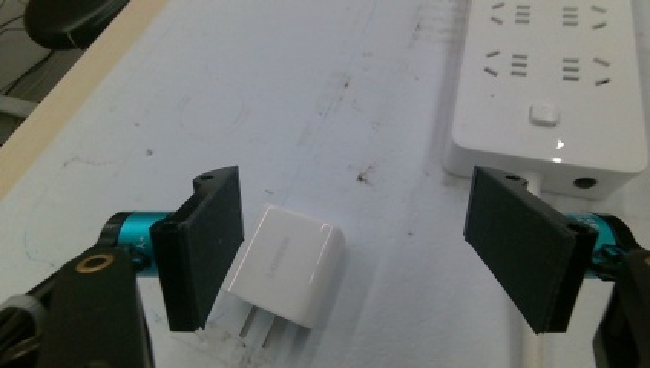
| camera range to the spot at pixel x=370, y=276 | 0.174 meters |
| more distant of the spot at pixel x=109, y=158 / the spot at pixel x=535, y=85 | the spot at pixel x=109, y=158 |
| the spot at pixel x=224, y=155 distance from viewpoint | 0.226 meters |
| lens-to-spot at pixel x=285, y=52 distance | 0.262 meters |
| more distant of the spot at pixel x=483, y=152 / the spot at pixel x=359, y=175 | the spot at pixel x=359, y=175 |
| true distance the spot at pixel x=370, y=276 to the spot at pixel x=483, y=152 | 0.085 meters |
| the spot at pixel x=359, y=175–the spot at pixel x=224, y=155 distance | 0.094 meters |
